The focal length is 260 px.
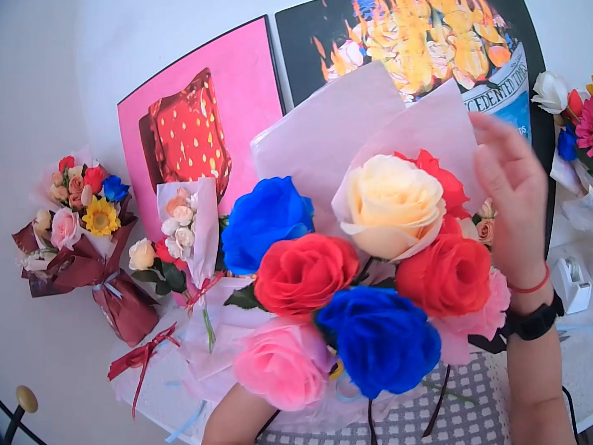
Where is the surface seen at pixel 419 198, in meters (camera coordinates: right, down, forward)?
(0.062, -0.012, 0.120)

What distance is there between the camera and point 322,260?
0.135 meters

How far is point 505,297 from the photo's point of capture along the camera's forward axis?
0.404 feet

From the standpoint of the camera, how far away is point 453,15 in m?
0.247

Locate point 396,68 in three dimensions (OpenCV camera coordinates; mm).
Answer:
(145, -231, 316)

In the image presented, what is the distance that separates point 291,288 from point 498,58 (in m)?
0.445

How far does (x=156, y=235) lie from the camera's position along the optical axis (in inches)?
21.38

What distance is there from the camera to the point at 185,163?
0.477m

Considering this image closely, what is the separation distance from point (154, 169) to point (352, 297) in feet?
1.771

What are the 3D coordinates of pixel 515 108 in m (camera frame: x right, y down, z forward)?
(0.345, -0.183, 0.272)

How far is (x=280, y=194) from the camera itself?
0.488ft

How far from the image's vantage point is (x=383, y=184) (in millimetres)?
128

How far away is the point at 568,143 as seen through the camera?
8.45 inches

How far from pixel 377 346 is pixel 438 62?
1.292 feet

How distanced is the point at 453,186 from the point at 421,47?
0.292 meters

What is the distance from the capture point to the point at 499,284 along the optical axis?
4.72 inches

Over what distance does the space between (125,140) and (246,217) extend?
559mm
